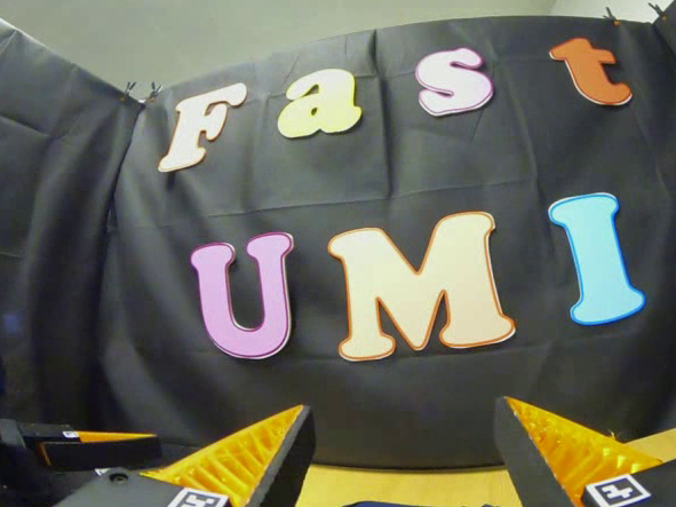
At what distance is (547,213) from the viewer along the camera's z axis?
68.5 cm

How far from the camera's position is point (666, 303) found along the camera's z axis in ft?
1.77

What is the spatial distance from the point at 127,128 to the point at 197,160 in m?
0.33

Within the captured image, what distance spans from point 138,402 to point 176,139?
35.32 inches

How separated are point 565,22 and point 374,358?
48.82 inches

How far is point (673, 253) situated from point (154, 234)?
51.36 inches

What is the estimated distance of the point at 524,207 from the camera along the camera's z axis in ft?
2.31

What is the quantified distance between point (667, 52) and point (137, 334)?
6.134 ft

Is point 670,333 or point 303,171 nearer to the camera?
point 670,333

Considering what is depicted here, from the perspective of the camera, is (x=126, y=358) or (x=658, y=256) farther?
(x=126, y=358)

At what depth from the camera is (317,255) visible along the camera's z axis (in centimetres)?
81.9

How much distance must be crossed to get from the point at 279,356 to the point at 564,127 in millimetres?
911

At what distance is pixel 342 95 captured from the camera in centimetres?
89.9

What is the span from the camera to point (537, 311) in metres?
0.65

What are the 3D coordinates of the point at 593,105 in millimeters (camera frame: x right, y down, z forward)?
(631, -434, 690)

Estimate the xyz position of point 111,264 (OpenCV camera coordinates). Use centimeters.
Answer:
(-68.1, 4.2, 93.8)

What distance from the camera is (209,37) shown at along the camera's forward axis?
57.23 inches

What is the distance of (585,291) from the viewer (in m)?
0.62

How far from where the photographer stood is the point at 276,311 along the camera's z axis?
0.81 meters

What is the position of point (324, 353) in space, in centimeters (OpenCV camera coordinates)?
(-3.5, 24.2, 76.3)
